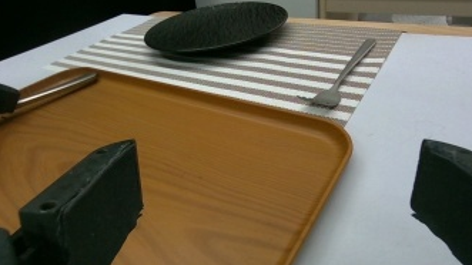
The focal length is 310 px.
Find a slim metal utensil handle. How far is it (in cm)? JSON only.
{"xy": [368, 43], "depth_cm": 37.0}
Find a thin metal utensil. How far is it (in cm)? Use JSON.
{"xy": [327, 99], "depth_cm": 28.1}
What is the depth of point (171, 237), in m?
0.179
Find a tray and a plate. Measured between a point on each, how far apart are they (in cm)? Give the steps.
Tray: pixel (243, 160), depth ≈ 22.6 cm
Plate: pixel (217, 27), depth ≈ 47.3 cm
Gap across the image ≈ 18.4 cm
Depth gap = 47.3 - 22.6 = 24.7 cm
Total distance = √(gap across the image² + depth gap²) = √(18.4² + 24.7²) = 30.8 cm
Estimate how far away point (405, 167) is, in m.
0.203
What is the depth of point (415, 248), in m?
0.158
